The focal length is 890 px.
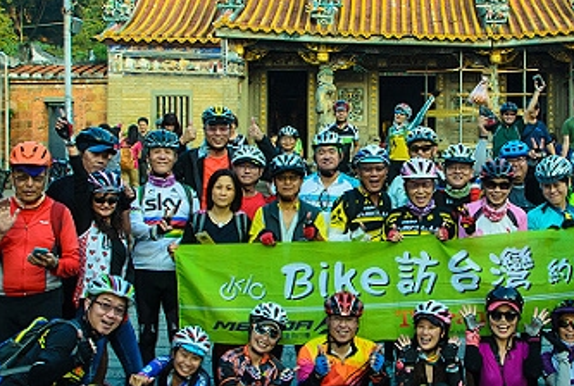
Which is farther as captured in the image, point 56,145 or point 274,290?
point 56,145

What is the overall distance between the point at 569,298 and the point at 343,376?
68.8 inches

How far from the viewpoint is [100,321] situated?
5390mm

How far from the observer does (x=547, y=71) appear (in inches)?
771

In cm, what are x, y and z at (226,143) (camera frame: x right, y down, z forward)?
(-49, -41, 738)

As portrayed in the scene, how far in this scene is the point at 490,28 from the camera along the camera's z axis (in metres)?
18.8

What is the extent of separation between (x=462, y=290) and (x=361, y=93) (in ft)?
47.0

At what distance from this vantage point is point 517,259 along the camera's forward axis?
620 cm

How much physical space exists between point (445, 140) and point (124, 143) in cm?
1029

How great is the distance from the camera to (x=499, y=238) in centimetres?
619

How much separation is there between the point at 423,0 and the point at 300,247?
1500 cm

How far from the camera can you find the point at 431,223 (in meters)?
6.20

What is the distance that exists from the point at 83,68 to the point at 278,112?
175 inches

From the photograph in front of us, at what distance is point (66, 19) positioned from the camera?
1591cm

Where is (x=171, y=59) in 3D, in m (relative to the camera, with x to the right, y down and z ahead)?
(-2.49, -2.90, 19.34)

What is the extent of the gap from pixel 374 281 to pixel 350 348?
0.64 metres

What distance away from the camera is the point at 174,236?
20.8 ft

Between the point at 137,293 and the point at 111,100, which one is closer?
the point at 137,293

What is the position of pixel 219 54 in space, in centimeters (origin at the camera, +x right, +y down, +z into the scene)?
(-145, -300, 1923)

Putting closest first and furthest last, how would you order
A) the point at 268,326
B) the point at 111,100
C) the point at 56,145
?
1. the point at 268,326
2. the point at 56,145
3. the point at 111,100

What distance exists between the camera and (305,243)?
616 centimetres

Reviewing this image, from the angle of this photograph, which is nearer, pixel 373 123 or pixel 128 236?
pixel 128 236

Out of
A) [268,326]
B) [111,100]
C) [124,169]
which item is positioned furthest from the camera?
[111,100]
